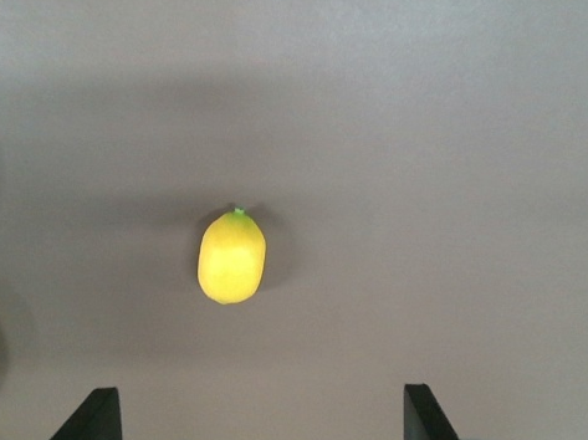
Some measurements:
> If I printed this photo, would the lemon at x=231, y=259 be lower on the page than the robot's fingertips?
No.
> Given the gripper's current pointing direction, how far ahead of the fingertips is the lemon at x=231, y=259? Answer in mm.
Approximately 255 mm.
